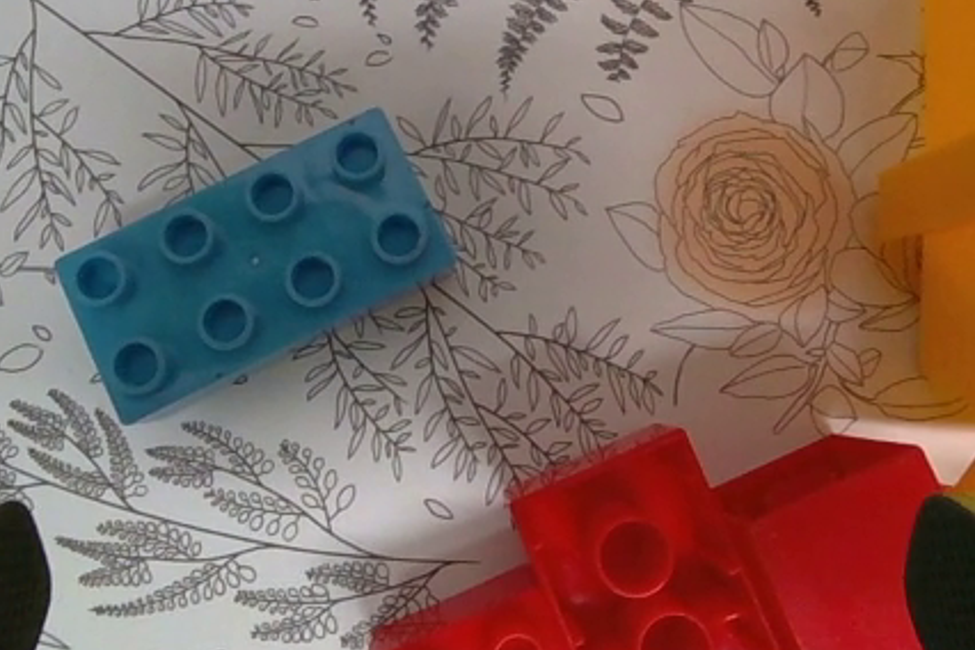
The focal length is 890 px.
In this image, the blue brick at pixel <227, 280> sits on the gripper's left.
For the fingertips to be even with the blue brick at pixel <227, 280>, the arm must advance 6 cm.
